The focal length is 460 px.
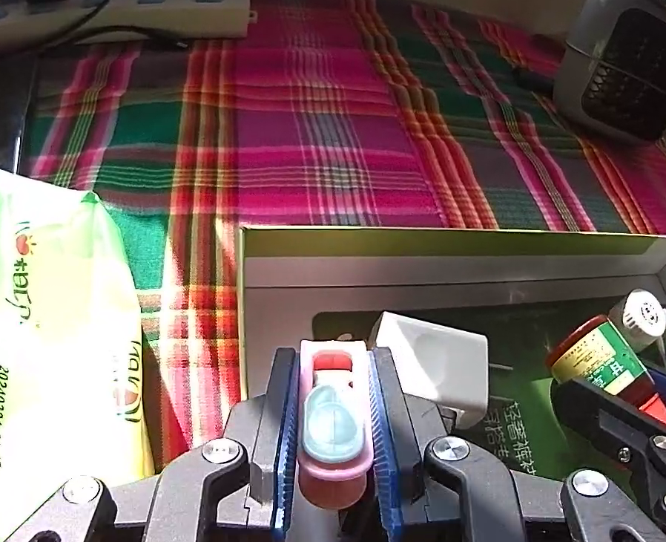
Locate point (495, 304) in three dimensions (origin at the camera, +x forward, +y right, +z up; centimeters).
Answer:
(19.1, 7.1, -1.5)

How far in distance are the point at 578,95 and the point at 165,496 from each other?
35.4 cm

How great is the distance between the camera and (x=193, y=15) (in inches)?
10.44

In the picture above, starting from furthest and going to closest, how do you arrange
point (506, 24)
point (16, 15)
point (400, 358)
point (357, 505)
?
point (506, 24) → point (16, 15) → point (400, 358) → point (357, 505)

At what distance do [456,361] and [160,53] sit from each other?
0.254 meters

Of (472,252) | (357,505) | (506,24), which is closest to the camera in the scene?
(357,505)

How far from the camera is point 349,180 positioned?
8.67 inches

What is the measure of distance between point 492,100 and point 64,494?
12.74 inches

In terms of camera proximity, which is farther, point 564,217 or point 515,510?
point 564,217

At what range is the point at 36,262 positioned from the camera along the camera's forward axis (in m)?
0.119

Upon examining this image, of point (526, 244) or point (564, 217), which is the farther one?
point (564, 217)

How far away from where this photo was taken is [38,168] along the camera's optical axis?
0.186 metres

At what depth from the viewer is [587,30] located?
26.1 cm

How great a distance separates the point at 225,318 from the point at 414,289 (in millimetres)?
77

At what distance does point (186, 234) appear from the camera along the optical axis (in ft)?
0.595

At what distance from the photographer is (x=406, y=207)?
218 mm

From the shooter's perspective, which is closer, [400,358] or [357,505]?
[357,505]

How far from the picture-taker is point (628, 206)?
0.878 feet

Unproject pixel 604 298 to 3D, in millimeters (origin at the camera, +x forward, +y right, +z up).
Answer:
(206, 140, -16)

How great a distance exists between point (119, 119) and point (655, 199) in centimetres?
37.1

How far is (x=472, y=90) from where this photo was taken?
1.021ft

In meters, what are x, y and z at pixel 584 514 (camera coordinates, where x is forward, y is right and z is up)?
(0.059, 0.041, -0.040)

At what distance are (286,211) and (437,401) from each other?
10.7cm
